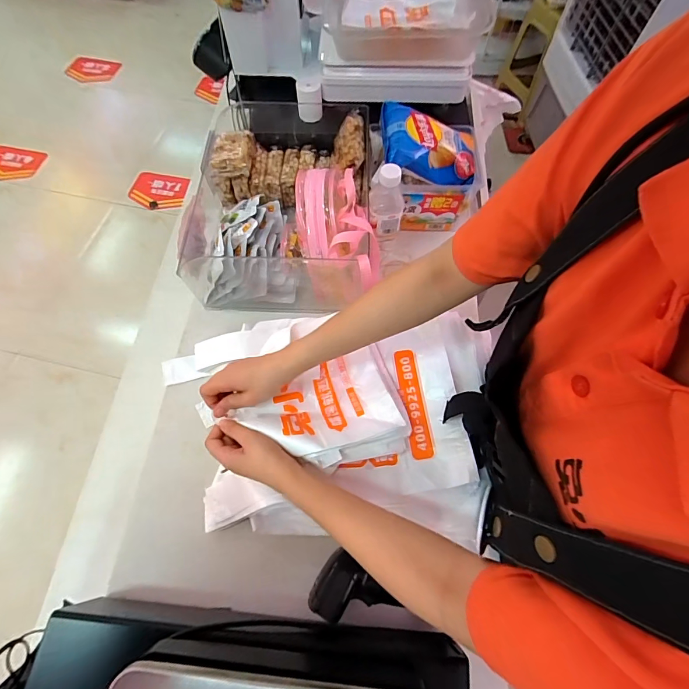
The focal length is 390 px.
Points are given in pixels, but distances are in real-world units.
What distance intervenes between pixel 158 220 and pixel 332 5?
1.206m

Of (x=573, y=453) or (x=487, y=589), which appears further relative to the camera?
(x=487, y=589)

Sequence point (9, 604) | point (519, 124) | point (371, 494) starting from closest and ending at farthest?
1. point (371, 494)
2. point (9, 604)
3. point (519, 124)

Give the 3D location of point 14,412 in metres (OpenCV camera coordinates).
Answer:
(-1.094, 0.227, 1.285)

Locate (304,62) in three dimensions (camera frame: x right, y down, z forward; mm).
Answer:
(-75, -532, 731)

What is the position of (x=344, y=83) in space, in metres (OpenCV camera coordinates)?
(0.000, -0.443, 0.655)

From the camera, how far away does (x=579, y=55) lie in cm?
132.9

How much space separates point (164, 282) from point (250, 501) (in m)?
0.608

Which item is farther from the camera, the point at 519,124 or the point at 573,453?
the point at 519,124

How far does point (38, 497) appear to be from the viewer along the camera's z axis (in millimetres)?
1176

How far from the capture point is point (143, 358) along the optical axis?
0.823 metres

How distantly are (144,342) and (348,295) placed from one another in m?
0.485

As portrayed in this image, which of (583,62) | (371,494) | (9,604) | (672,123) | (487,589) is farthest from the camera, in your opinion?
(583,62)

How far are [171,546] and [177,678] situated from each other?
215 millimetres

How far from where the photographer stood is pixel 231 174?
660 millimetres

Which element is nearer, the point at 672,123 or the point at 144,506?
the point at 672,123

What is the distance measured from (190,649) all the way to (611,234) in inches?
18.32

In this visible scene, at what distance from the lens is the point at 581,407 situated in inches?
9.24

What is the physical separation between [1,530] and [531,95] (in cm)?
247.2

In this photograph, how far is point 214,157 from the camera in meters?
0.655

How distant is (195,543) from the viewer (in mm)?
502

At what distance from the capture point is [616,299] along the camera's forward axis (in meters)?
0.212

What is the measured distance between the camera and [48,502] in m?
1.174
